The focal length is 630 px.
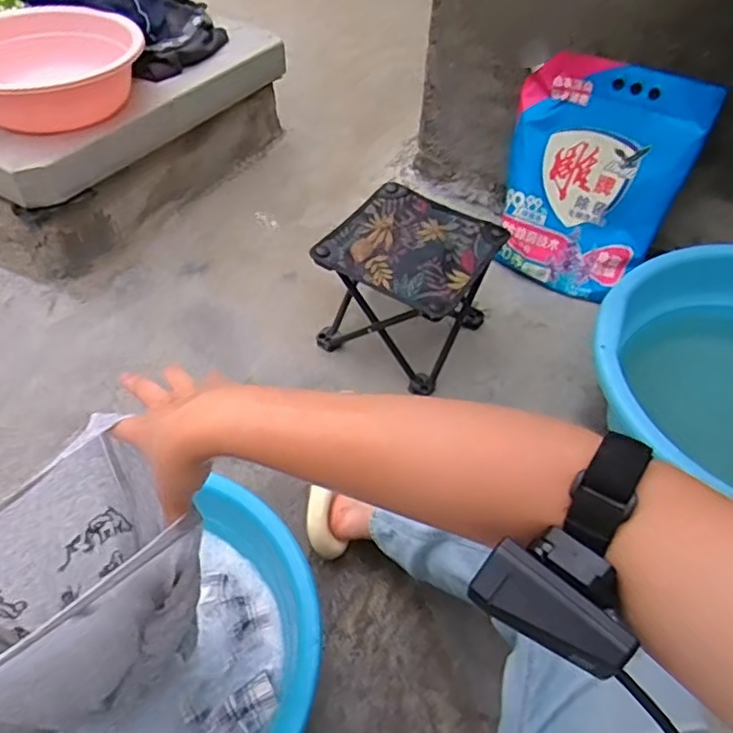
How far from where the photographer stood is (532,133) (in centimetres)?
125.7

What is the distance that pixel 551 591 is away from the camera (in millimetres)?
273

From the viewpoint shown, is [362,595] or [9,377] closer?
[362,595]

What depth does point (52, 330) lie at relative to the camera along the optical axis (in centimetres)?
120.1

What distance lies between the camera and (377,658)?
0.853 metres

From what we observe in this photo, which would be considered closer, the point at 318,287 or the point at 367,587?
the point at 367,587

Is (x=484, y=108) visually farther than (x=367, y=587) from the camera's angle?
Yes

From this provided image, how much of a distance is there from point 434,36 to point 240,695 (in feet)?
4.164

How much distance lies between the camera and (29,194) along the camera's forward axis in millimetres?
1118

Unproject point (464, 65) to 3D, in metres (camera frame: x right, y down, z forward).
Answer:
(0.207, -0.634, 1.339)

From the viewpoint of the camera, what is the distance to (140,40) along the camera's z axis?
1.200 meters

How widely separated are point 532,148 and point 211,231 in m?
0.705

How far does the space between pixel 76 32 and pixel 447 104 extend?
76.0 cm

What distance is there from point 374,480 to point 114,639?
1.243 feet

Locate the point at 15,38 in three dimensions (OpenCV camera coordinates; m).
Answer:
(-0.634, -0.591, 1.143)

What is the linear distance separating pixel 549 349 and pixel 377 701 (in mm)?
695

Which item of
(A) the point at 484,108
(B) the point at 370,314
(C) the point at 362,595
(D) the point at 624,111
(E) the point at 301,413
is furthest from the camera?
(A) the point at 484,108

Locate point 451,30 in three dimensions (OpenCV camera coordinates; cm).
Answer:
(17.4, -68.9, 130.4)

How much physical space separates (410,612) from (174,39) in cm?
125.6

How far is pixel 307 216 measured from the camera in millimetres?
1461

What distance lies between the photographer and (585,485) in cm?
28.9

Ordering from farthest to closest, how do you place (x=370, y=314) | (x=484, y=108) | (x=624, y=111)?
(x=484, y=108) → (x=624, y=111) → (x=370, y=314)

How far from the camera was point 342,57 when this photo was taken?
2.085 meters
